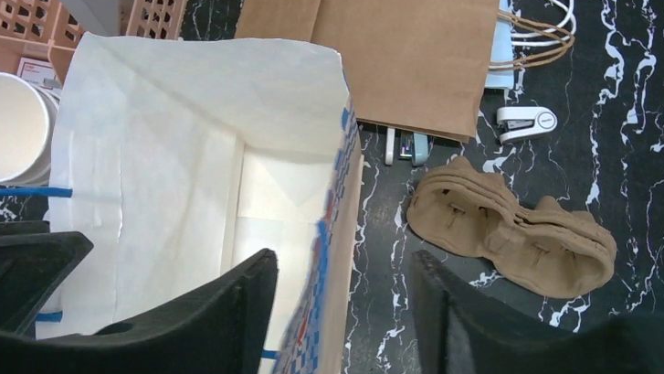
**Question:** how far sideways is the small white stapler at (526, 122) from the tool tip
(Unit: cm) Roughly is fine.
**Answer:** 21 cm to the right

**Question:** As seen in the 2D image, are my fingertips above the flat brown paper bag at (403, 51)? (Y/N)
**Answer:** N

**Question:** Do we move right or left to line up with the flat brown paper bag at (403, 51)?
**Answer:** right

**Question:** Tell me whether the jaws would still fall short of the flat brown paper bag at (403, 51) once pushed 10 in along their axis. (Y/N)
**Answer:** Y

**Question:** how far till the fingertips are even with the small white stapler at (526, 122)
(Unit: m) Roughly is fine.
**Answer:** about 0.30 m

